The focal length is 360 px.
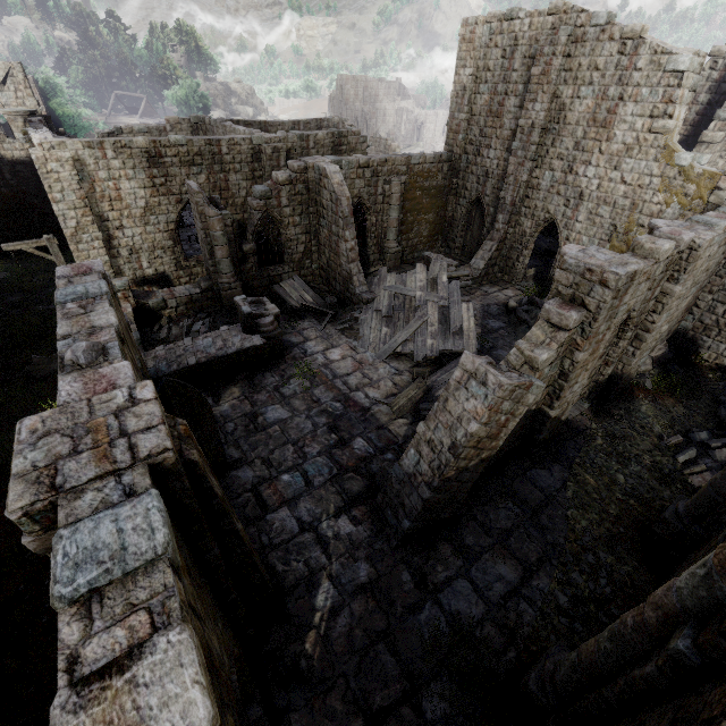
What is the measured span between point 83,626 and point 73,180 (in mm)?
19117

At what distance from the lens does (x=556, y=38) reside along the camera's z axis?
1559cm

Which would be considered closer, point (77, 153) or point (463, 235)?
point (77, 153)

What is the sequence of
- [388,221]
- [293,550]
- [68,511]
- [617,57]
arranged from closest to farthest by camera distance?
[68,511], [293,550], [617,57], [388,221]

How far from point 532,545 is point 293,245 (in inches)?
651

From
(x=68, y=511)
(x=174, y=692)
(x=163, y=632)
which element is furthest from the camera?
(x=68, y=511)

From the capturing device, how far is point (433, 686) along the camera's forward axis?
6.84 m

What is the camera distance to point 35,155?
1438cm

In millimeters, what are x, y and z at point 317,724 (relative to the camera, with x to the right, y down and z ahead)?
(-807, 6345, 6375)

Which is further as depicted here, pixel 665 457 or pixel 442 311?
pixel 442 311

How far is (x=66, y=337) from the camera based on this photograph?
17.0ft

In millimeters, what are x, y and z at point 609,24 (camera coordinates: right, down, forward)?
(9733, -13358, 14320)

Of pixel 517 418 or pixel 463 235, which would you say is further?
pixel 463 235

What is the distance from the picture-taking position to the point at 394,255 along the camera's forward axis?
874 inches

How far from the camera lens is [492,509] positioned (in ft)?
32.1

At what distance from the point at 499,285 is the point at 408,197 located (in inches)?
293

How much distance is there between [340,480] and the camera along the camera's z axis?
10.3 m

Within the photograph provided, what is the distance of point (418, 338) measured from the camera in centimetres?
1530

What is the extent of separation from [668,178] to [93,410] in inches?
781

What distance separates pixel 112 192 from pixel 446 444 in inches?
725

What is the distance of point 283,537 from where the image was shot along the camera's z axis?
8.98 metres

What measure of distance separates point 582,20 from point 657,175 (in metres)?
7.15

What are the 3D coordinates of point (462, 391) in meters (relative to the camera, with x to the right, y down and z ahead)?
(2.23, 0.65, 8.14)
